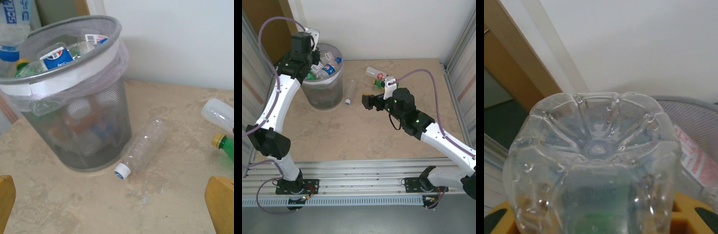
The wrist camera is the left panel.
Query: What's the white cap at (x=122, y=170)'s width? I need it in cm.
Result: 3.1
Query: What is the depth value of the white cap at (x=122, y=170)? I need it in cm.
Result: 39.7
